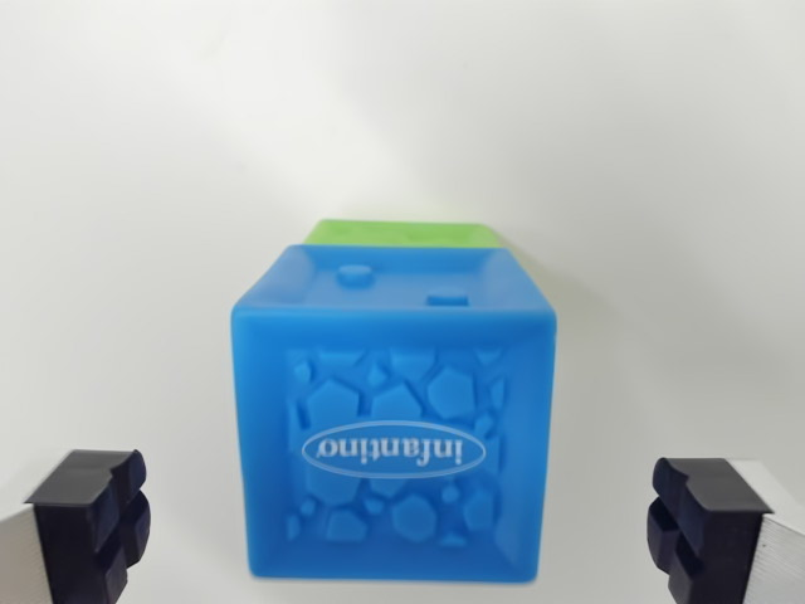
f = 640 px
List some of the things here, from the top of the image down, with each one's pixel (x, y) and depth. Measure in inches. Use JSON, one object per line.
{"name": "green rubber block", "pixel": [421, 234], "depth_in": 7.3}
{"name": "blue rubber block", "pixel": [394, 403], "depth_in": 4.3}

